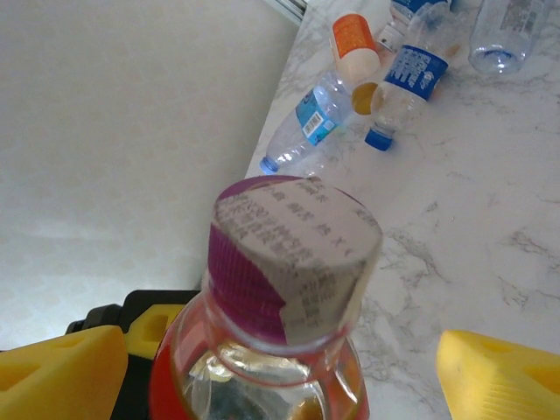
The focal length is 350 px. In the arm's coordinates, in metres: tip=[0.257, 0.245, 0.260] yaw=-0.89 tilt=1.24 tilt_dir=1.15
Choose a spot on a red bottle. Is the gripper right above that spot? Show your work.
Red bottle: at (294, 254)
Spot straight below the gripper: right of the image
Offset right in the image ~ 0.040 m, ignoring height (the point only appears left of the landing spot because of the viewpoint)
Offset up in the image ~ 0.004 m
Image right, in the arm's axes = (cos(yaw), sin(yaw)) = (cos(-0.89), sin(-0.89)) = (0.629, -0.777)
Image up, in the arm's axes = (-sin(yaw), cos(yaw)) = (0.777, 0.629)
Move = offset right * image right + offset up * image up = 0.040 * (0.629, -0.777) + 0.004 * (0.777, 0.629) = (0.028, -0.029) m
New position = tip + move = (0.257, 0.245) + (0.028, -0.029) = (0.285, 0.216) m
Distance to move = sqrt(0.028**2 + (-0.029)**2) = 0.040 m
Lined up (within 0.02 m)? 0.040 >= 0.02, so no
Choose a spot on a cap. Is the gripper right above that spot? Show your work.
Cap: at (297, 233)
Spot straight below the gripper: right of the image
Offset right in the image ~ 0.039 m, ignoring height (the point only appears left of the landing spot because of the viewpoint)
Offset up in the image ~ 0.008 m
Image right, in the arm's axes = (cos(yaw), sin(yaw)) = (cos(-0.89), sin(-0.89)) = (0.629, -0.777)
Image up, in the arm's axes = (-sin(yaw), cos(yaw)) = (0.777, 0.629)
Move = offset right * image right + offset up * image up = 0.039 * (0.629, -0.777) + 0.008 * (0.777, 0.629) = (0.031, -0.025) m
New position = tip + move = (0.257, 0.245) + (0.031, -0.025) = (0.288, 0.220) m
Distance to move = sqrt(0.031**2 + (-0.025)**2) = 0.040 m
Lined up (within 0.02 m)? 0.040 >= 0.02, so no
